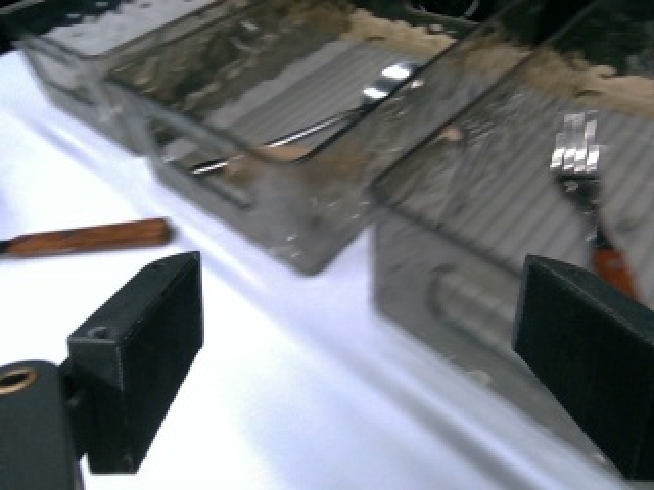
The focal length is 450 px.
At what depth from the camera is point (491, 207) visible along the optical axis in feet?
0.85

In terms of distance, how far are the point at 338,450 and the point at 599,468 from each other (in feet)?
0.32

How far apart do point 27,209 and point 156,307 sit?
28.7 cm

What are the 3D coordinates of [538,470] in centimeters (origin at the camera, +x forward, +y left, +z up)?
(16.8, -8.0, -8.5)

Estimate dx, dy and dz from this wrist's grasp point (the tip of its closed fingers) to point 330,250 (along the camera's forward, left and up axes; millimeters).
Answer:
(125, 4, 4)

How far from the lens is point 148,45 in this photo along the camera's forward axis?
0.29 metres

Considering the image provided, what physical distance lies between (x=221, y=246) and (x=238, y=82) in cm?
17.3

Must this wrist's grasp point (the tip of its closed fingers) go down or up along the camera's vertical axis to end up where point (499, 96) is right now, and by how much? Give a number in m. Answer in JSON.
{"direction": "up", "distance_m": 0.080}

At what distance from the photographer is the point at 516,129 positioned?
0.27 m

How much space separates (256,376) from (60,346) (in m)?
0.10

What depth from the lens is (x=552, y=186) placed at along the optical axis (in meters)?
0.27

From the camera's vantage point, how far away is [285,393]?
19.5 cm

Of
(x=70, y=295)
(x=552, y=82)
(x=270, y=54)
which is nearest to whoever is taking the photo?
(x=70, y=295)

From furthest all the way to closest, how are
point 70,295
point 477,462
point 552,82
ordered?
point 552,82
point 70,295
point 477,462

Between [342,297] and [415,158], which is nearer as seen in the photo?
[415,158]

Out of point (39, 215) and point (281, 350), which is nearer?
point (281, 350)

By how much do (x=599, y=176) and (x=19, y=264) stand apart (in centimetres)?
35.4

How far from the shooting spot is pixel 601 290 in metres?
0.08

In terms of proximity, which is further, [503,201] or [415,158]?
[503,201]

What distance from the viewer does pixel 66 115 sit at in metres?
0.38

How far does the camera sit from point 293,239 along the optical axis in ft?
0.72

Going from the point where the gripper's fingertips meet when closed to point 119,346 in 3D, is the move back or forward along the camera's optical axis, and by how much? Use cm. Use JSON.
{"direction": "back", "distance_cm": 5.0}

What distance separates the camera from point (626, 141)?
0.29 m

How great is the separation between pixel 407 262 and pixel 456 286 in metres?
0.02

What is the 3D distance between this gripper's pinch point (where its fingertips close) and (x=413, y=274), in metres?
0.07

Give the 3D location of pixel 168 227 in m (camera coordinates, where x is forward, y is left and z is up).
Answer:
(0.269, 0.097, 0.011)

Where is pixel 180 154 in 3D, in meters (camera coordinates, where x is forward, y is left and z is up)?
(0.243, 0.081, 0.050)
